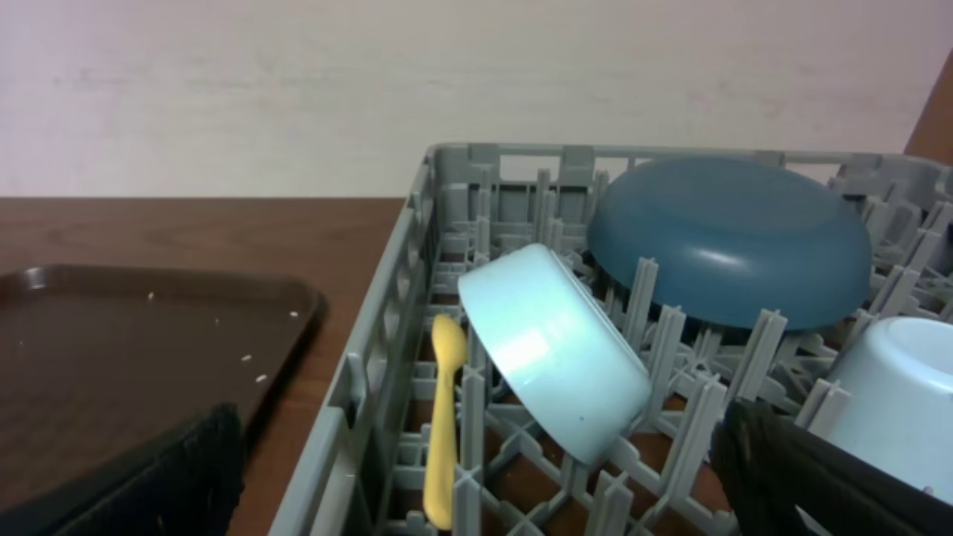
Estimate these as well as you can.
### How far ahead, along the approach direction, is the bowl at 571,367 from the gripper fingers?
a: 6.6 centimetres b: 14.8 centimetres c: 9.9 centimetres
c: 9.9 centimetres

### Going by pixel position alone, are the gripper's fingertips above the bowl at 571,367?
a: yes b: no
b: no

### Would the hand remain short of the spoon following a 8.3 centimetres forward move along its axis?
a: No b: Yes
b: Yes

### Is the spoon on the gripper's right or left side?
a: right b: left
b: left

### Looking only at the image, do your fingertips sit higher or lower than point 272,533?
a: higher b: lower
a: higher

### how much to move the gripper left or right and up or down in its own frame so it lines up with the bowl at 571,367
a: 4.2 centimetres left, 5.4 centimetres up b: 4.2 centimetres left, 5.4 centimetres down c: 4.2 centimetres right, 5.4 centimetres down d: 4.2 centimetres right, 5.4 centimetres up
c: 4.2 centimetres right, 5.4 centimetres down

